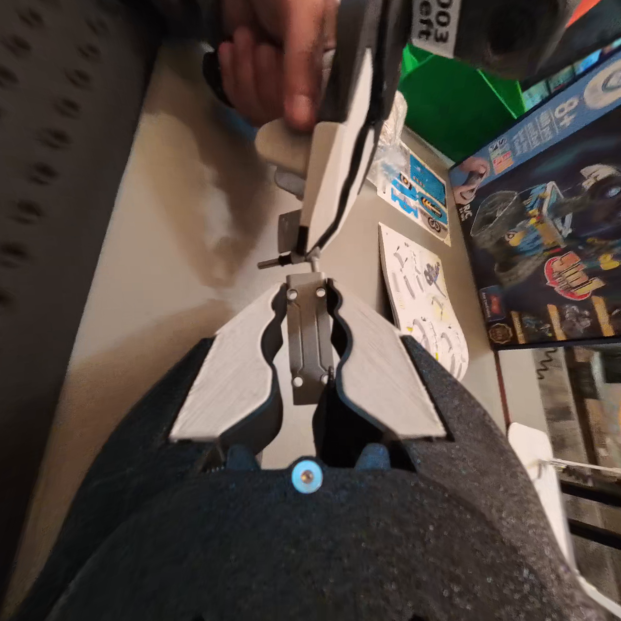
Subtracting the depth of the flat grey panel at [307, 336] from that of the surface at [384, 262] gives 151 millimeters.
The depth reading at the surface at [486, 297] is 415 millimeters.
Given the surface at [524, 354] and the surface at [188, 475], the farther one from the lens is the surface at [524, 354].
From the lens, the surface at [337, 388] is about 74 millimeters away.
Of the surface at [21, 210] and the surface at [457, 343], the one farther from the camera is the surface at [457, 343].
